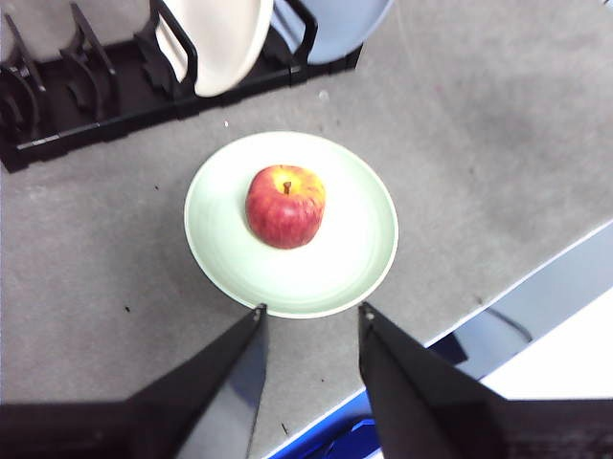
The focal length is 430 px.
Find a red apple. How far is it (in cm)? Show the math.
Position in the image: (285, 196)
Edge pixels: (275, 247), (293, 167)
Size in pixels = sqrt((293 - 275)^2 + (247 - 167)^2) = 82 px
Physical size ≈ 7.2 cm
Depth = focal length * physical size / size in pixels = 430 * 7.2 / 82 = 37.8 cm
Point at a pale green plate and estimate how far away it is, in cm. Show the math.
Position in the image: (316, 279)
Edge pixels: (190, 189), (391, 259)
Size in pixels = sqrt((391 - 190)^2 + (259 - 189)^2) = 213 px
Physical size ≈ 19.5 cm
Depth = focal length * physical size / size in pixels = 430 * 19.5 / 213 = 39.4 cm
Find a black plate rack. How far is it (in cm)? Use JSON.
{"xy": [101, 93], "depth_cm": 43.1}
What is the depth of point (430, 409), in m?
0.076
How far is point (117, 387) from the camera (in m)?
0.328
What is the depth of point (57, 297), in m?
0.352
